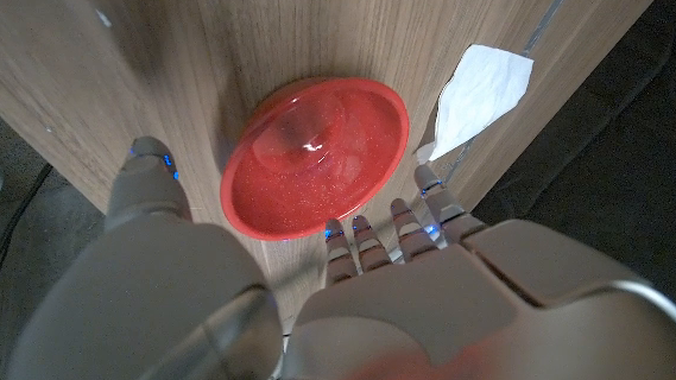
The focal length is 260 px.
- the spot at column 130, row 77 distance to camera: 16.2 cm
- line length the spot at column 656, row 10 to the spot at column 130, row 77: 65.0 cm
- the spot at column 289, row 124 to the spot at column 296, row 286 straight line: 39.4 cm
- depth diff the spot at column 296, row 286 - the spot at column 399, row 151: 30.2 cm
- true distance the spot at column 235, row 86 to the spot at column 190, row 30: 4.0 cm
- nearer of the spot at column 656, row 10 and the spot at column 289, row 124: the spot at column 289, row 124
